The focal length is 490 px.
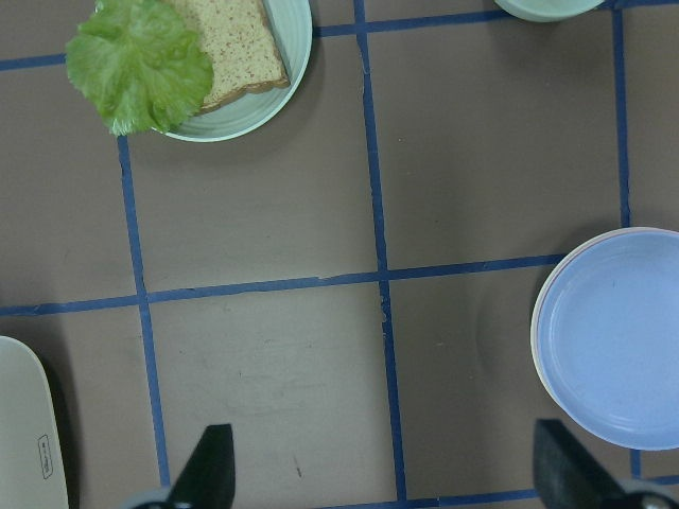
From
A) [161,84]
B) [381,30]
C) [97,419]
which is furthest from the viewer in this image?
[97,419]

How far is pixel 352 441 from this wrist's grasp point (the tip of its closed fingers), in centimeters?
37.2

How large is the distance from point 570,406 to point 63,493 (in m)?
0.511

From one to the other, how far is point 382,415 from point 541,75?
0.372 meters

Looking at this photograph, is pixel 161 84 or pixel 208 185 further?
pixel 208 185

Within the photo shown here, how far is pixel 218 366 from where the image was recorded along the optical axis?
1.648ft

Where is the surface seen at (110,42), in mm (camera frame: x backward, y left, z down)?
(-439, 207, -191)

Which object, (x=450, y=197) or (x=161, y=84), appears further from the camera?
(x=450, y=197)

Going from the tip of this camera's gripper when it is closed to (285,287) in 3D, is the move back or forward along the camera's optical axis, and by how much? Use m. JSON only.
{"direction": "forward", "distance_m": 0.336}

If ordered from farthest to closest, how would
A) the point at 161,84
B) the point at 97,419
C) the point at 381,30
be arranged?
the point at 97,419
the point at 381,30
the point at 161,84

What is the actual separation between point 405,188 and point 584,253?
0.583ft

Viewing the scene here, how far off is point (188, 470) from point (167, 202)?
41.1cm

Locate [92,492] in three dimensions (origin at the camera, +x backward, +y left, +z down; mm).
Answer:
(-516, 263, 249)

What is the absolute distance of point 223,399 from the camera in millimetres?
505

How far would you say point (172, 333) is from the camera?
501 mm

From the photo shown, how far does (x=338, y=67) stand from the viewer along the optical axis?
0.478 metres

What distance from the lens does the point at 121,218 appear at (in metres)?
0.493

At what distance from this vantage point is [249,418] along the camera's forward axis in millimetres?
506

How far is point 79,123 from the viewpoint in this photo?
48.6cm

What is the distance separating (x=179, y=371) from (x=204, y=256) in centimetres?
12.2

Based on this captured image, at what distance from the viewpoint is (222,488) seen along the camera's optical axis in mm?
132

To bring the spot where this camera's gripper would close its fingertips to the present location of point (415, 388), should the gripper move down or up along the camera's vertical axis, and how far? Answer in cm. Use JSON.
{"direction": "down", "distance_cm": 7.8}

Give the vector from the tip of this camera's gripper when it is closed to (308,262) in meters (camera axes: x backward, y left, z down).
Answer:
(-0.334, 0.047, -0.052)

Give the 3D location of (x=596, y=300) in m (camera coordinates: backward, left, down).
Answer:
(-0.485, -0.251, 0.044)

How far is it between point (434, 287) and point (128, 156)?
13.04 inches

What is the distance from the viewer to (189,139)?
0.457m
